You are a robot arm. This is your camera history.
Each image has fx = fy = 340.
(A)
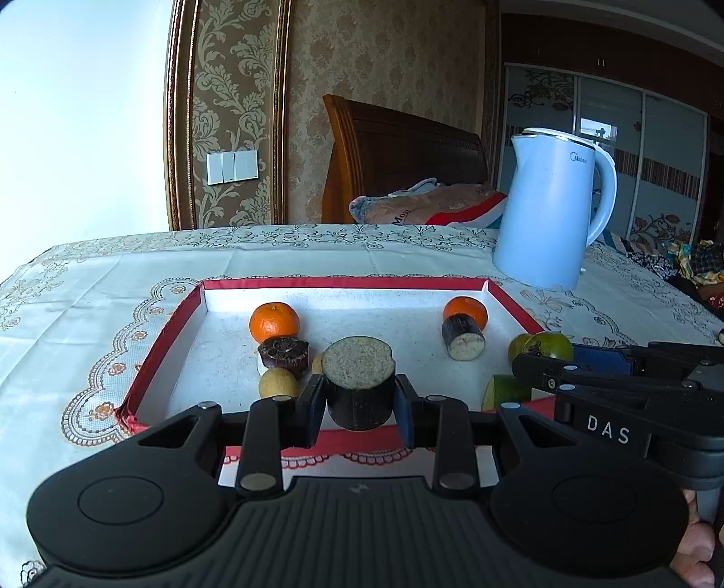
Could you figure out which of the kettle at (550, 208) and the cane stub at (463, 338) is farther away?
the kettle
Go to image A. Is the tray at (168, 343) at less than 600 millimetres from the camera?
yes
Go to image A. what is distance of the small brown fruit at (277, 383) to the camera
214 millimetres
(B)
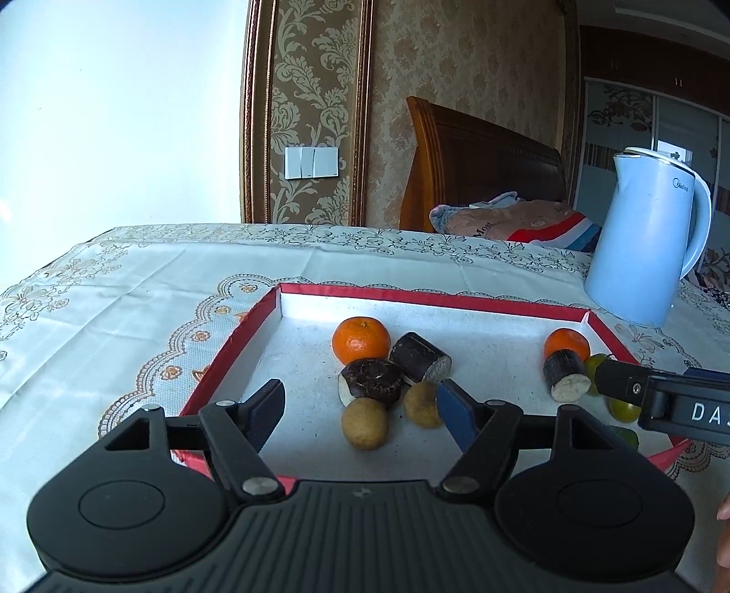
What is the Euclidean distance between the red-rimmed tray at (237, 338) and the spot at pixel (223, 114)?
726 millimetres
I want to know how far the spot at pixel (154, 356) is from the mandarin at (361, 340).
175 millimetres
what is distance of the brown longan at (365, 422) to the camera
181 millimetres
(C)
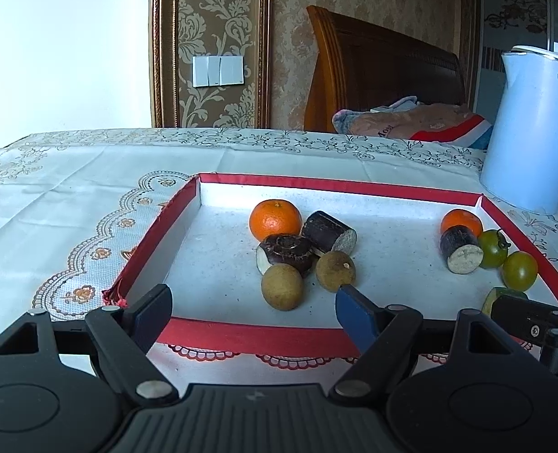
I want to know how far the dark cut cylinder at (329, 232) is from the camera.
253 millimetres
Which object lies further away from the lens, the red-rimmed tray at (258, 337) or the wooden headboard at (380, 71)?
the wooden headboard
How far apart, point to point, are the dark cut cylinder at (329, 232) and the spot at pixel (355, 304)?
137 millimetres
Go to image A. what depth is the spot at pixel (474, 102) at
2295 millimetres
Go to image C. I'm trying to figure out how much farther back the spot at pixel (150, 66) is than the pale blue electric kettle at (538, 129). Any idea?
402 millimetres
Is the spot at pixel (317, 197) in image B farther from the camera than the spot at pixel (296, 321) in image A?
yes
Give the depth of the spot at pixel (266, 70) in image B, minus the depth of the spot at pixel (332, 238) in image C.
440 millimetres
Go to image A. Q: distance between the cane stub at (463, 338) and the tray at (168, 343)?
239 millimetres
